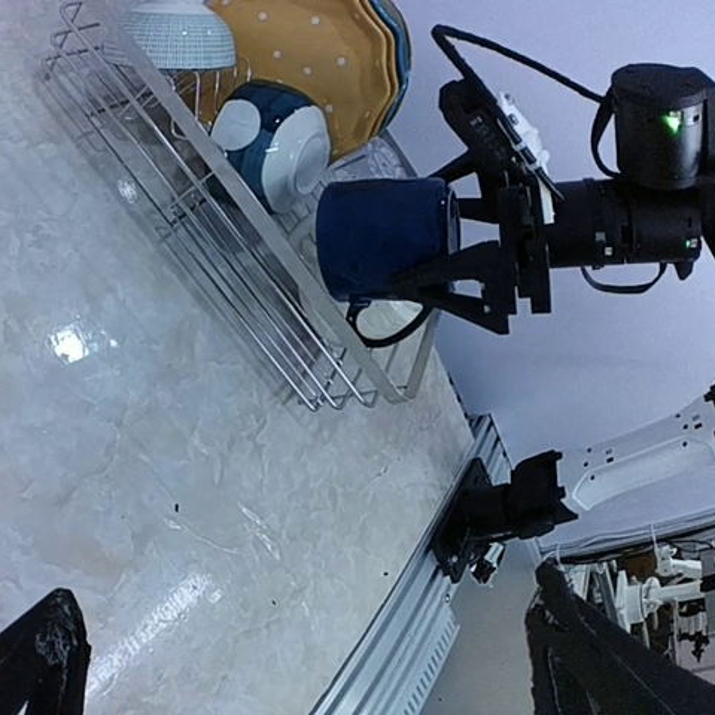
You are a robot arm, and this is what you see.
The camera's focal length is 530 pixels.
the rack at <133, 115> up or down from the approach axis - Up.
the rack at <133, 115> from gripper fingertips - 44.2cm.
